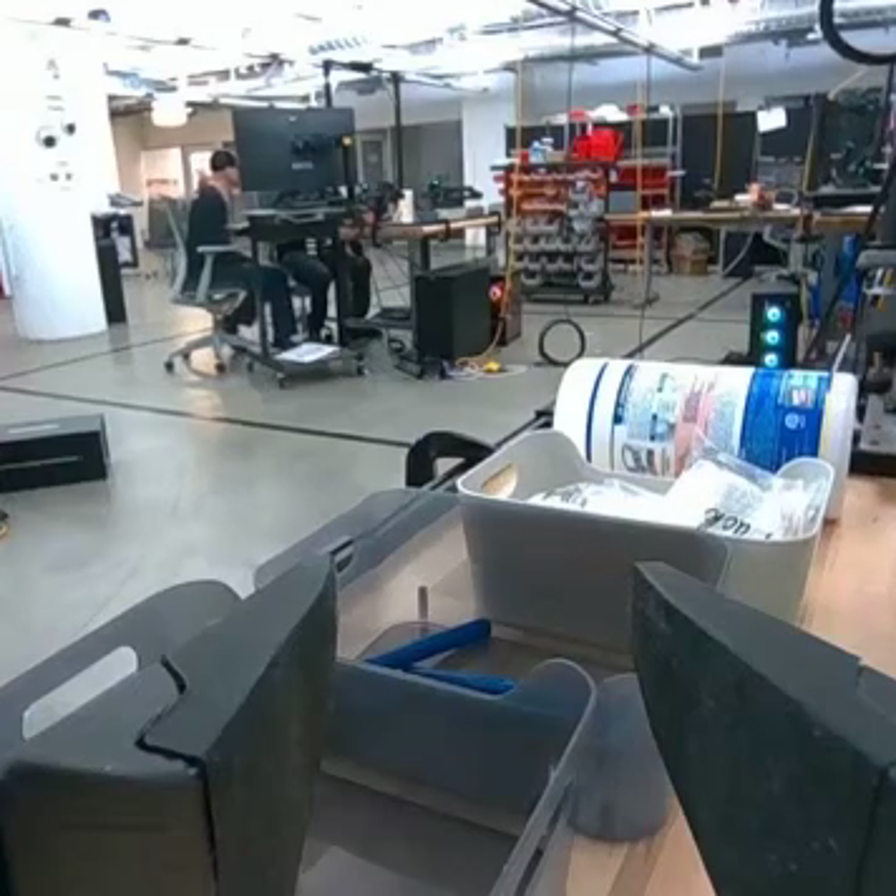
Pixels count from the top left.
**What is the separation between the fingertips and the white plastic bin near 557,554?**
Looks like 26.5 centimetres.

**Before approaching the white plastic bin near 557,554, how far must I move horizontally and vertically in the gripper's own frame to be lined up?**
Move the gripper 5.6 centimetres to the right and 11.4 centimetres down.

